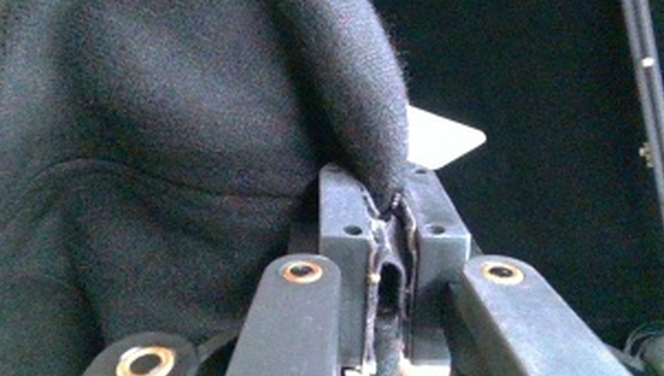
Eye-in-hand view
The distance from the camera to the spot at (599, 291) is 1.24 m.
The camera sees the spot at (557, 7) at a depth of 1.07 m.
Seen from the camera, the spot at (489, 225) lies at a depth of 1.31 m.
